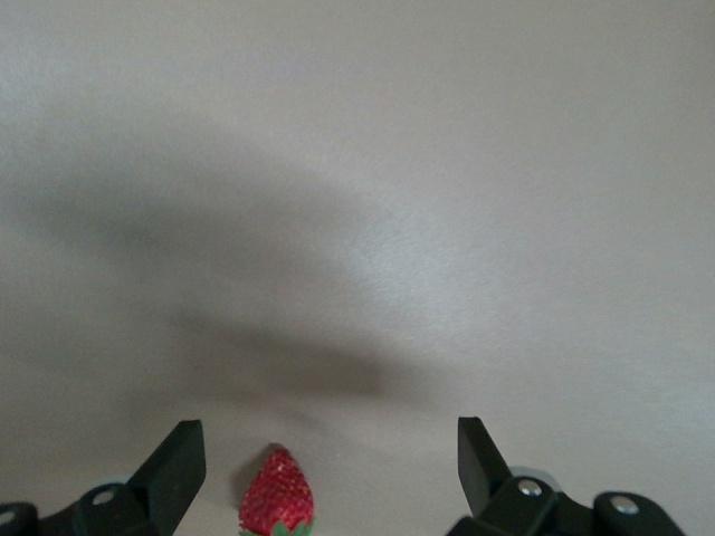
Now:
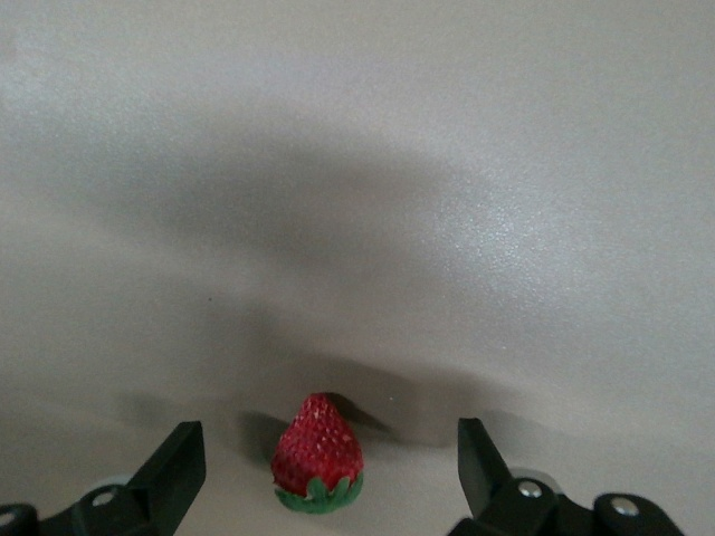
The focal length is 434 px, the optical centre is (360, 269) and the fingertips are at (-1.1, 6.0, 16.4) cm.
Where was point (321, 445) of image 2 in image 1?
[283, 494]
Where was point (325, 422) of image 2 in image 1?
[286, 475]
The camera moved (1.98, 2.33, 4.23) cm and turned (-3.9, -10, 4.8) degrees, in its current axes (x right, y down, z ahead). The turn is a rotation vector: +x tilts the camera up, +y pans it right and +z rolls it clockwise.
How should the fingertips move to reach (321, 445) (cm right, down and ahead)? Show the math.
In image 1: (283, 494)
Lens distortion: small
With the camera's turn undone = (283, 494) rotated by (3.9, 10, -4.8) degrees = (378, 458)
Disparity in x = 378 - 321 = 57 px
Pixels from centre = 378 - 360 = 18 px
Depth = (focal length × move right - pixels from centre × move ahead) / disparity = (434 × 1.98 - 18 × 4.23) / 57 = (859.32 - 76.14) / 57 = 783.18 / 57 = 13.7 cm
Right of the camera = (x - centre x) × depth / focal length = (321 - 360) × 13.7 / 434 = -1.2 cm
Down from the camera = (y - centre y) × depth / focal length = (445 - 269) × 13.7 / 434 = 5.6 cm
Offset = (right, down, depth) - fingertips = (-1.2, 5.6, 13.7) - (-1.1, 6.0, 16.4) = (-0.1, -0.4, -2.7) cm
Between the fingers? maybe
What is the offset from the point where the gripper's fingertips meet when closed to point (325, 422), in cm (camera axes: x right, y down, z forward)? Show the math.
In image 1: (286, 475)
Lens distortion: small
With the camera's turn undone = (286, 475) rotated by (3.9, 10, -4.8) degrees = (379, 440)
Disparity in x = 379 - 325 = 54 px
Pixels from centre = 379 - 360 = 19 px
Depth = (focal length × move right - pixels from centre × move ahead) / disparity = (434 × 1.98 - 19 × 4.23) / 54 = (859.32 - 80.37) / 54 = 778.95 / 54 = 14.4 cm
Right of the camera = (x - centre x) × depth / focal length = (325 - 360) × 14.4 / 434 = -1.2 cm
Down from the camera = (y - centre y) × depth / focal length = (422 - 269) × 14.4 / 434 = 5.1 cm
Offset = (right, down, depth) - fingertips = (-1.2, 5.1, 14.4) - (-1.1, 6.0, 16.4) = (-0.1, -0.9, -2.0) cm
Between the fingers? maybe
